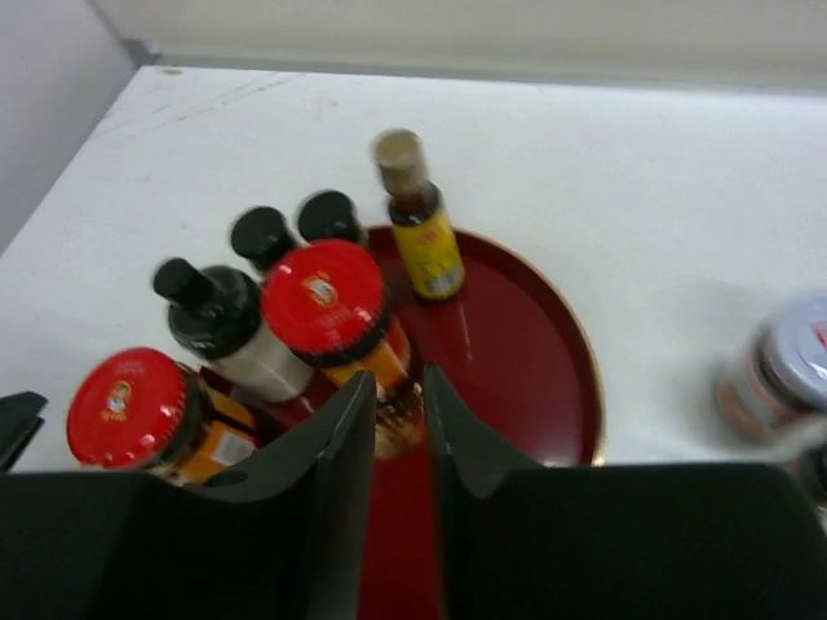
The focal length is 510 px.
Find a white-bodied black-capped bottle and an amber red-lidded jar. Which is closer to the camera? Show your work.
White-bodied black-capped bottle: at (213, 313), depth ~ 30.2 cm
Amber red-lidded jar: at (142, 413), depth ~ 25.6 cm
Compare the depths: 25.6 < 30.2
Closer to the camera: amber red-lidded jar
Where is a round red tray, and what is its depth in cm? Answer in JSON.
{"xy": [507, 341], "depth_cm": 38.0}
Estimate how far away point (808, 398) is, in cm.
24.8
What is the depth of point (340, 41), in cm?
56.0
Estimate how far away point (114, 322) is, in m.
0.467
